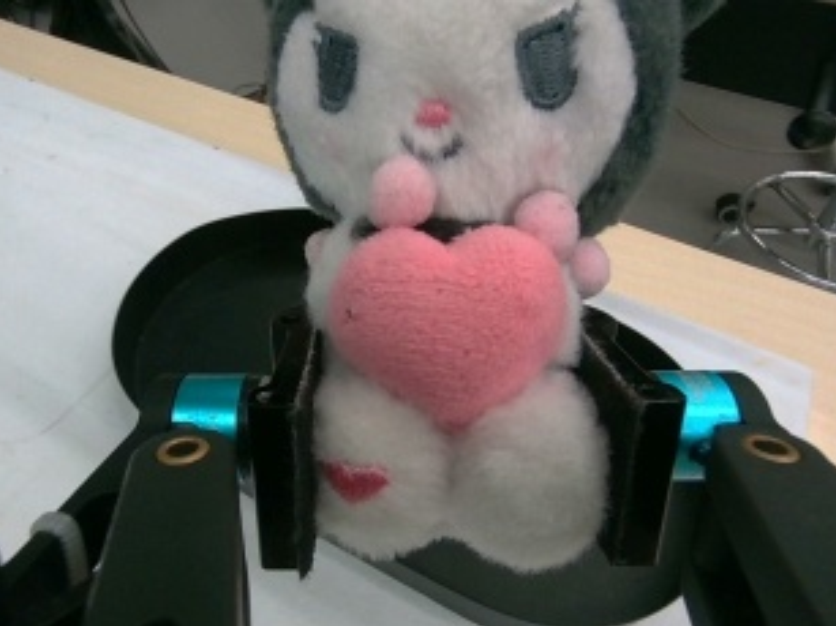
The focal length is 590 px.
Operator: Reading the image from its top edge downward, does the pink heart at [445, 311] come after the plush toy?
Robot: Yes.
Operator: A scanner reads this picture one horizontal line at a time, beginning with the top line. Which of the pink heart or the plush toy does it reach first?
Robot: The plush toy.
